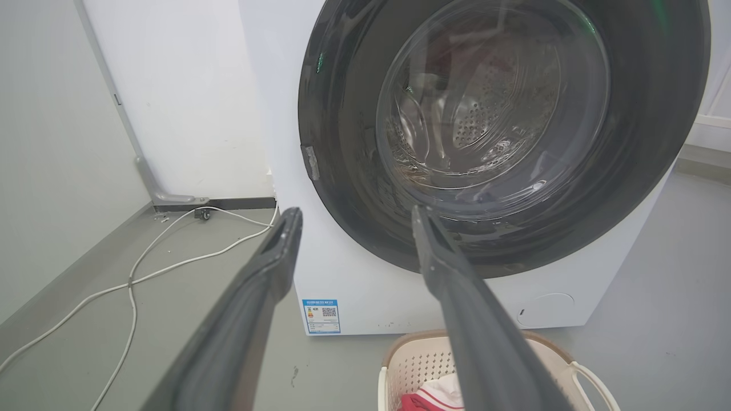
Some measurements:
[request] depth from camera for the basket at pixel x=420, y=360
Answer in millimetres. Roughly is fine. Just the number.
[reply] 497
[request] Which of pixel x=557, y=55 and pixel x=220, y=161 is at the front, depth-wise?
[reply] pixel x=557, y=55
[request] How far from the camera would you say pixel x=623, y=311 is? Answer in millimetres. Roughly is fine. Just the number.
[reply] 647
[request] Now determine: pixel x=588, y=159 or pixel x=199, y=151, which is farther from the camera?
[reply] pixel x=199, y=151
